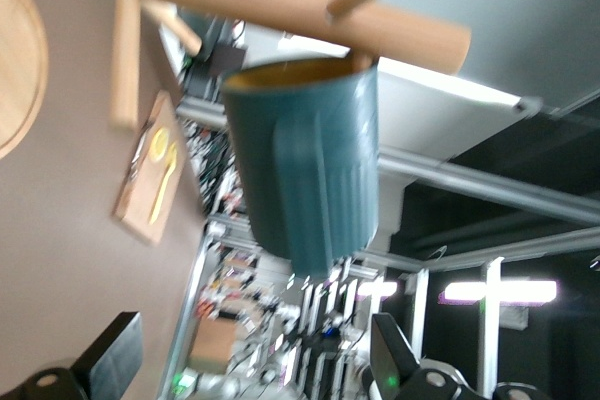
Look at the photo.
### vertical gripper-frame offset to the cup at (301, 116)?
Just 8.5 centimetres up.

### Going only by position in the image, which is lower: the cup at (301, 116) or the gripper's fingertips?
In the image, the gripper's fingertips appear lower than the cup at (301, 116).

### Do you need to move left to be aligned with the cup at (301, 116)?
No

